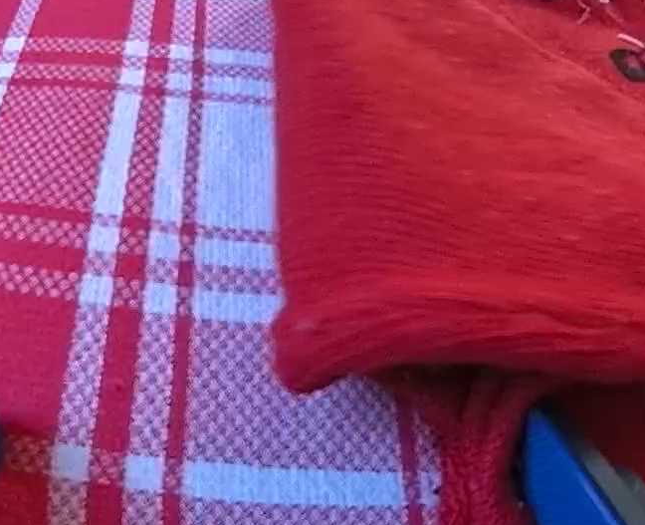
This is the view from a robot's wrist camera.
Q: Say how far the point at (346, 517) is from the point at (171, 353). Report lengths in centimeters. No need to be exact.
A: 5 cm
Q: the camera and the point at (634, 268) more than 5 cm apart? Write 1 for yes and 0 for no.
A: 1
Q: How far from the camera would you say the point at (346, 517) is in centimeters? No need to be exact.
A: 11 cm
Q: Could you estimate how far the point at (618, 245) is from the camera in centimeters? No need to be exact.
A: 12 cm
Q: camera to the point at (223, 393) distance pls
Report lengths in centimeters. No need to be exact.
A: 12 cm
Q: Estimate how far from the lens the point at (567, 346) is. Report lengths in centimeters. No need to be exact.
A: 10 cm
